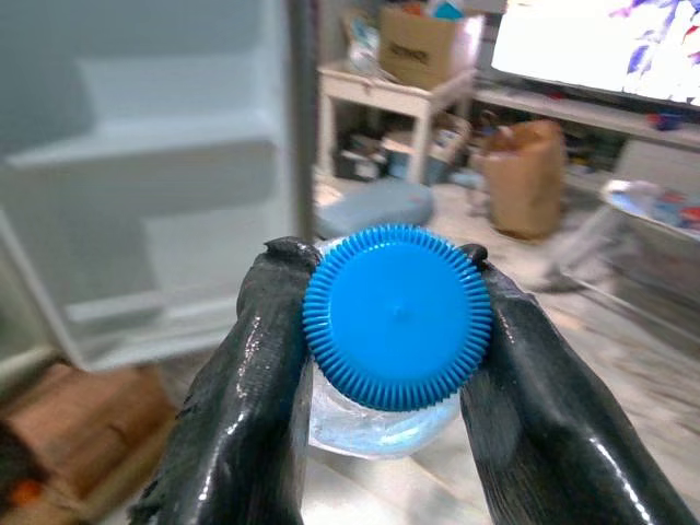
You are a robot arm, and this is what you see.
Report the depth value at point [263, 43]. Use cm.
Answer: roughly 53.2 cm
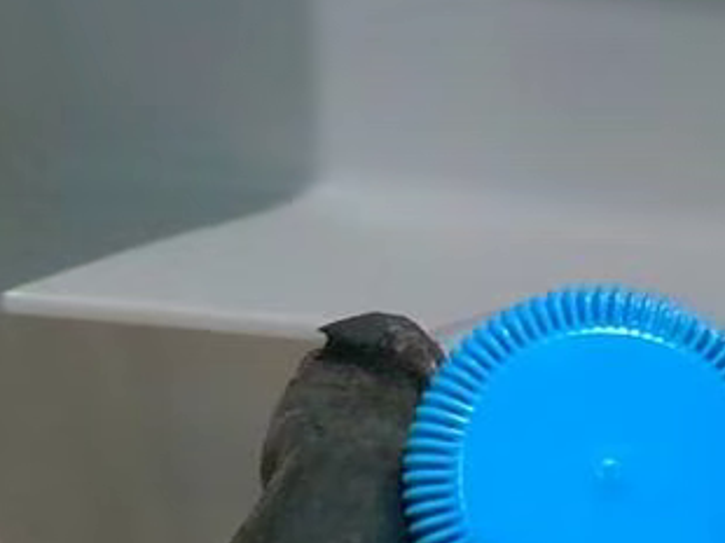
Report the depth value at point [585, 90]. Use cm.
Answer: roughly 30.2 cm
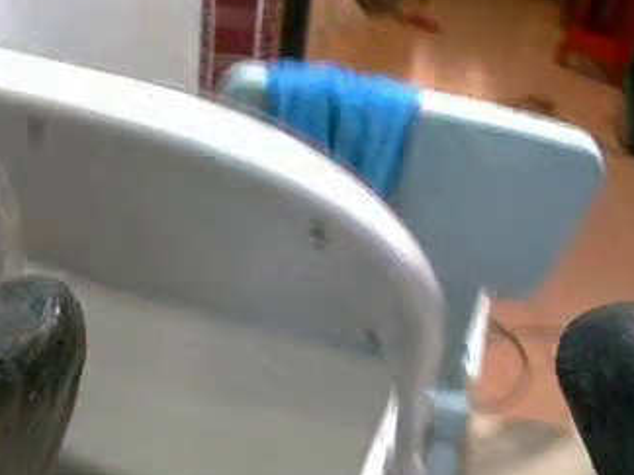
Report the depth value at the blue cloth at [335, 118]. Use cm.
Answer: roughly 70.9 cm
